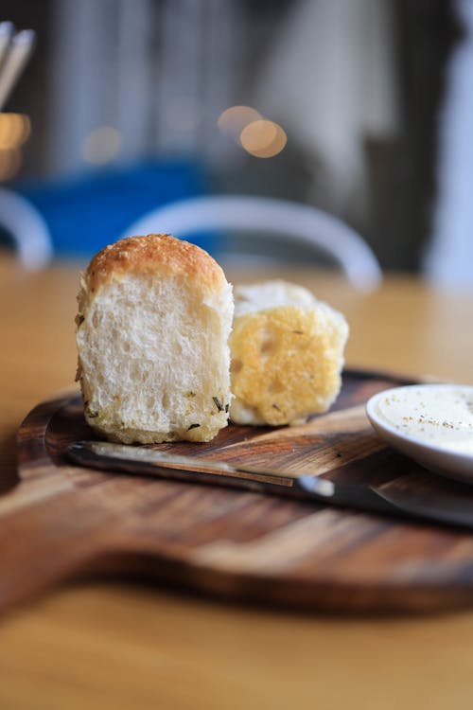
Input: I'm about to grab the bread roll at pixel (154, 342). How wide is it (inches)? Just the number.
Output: 2.4
